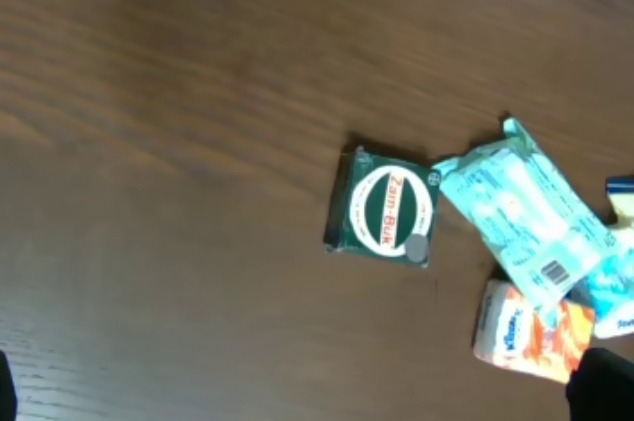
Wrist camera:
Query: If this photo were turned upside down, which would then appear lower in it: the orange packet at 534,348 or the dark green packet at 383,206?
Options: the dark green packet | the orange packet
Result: the dark green packet
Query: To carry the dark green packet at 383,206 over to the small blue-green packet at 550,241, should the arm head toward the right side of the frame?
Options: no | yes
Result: yes
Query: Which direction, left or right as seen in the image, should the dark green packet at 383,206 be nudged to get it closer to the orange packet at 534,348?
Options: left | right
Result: right
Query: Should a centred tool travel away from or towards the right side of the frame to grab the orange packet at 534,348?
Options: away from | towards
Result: towards
